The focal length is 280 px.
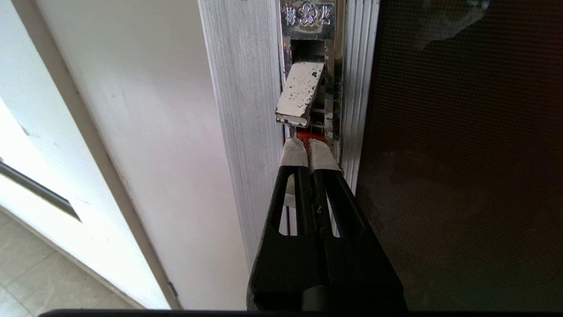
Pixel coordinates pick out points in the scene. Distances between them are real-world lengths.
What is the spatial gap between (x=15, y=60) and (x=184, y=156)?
0.563m

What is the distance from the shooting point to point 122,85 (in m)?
0.601

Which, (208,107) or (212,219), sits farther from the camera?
(212,219)

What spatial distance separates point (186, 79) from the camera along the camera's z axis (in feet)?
1.605

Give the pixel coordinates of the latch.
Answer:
(304, 92)

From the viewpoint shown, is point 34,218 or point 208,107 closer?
point 208,107

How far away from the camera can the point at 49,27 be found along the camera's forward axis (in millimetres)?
630

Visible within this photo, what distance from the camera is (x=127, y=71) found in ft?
1.860

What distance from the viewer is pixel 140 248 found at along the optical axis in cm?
101.1

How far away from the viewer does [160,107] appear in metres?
0.571

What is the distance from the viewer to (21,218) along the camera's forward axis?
2015 mm

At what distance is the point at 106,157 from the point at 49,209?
98.1 centimetres

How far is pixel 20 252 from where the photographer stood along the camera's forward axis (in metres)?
1.855

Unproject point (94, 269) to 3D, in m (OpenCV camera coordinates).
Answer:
(-1.104, 0.627, 1.647)

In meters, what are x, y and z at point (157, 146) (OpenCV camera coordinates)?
(-0.292, -0.036, 0.657)

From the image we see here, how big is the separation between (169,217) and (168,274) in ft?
1.361

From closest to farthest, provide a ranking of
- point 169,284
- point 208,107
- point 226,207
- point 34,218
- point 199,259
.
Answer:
point 208,107
point 226,207
point 199,259
point 169,284
point 34,218

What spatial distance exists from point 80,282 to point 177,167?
62.11 inches
